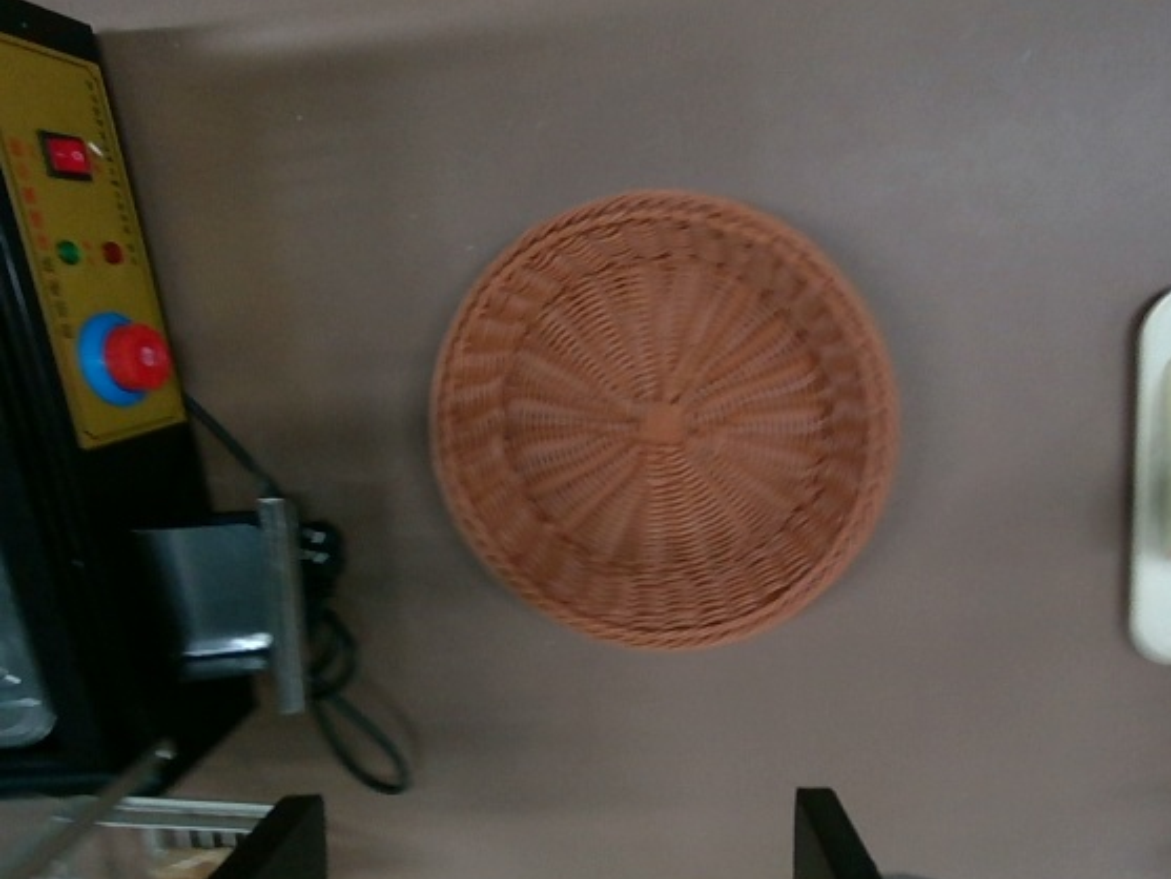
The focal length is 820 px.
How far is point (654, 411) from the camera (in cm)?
55.4
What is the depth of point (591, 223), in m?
0.484
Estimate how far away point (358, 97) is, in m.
0.529
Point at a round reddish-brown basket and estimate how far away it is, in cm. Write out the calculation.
Position in the image: (665, 392)
Endpoints: (502, 256), (829, 584)
Size in the image = sqrt((829 - 502)^2 + (584 - 256)^2) = 463 px
Actual size ≈ 29.0 cm
Distance = focal length * actual size / size in the image = 820 * 29.0 / 463 = 51.4 cm
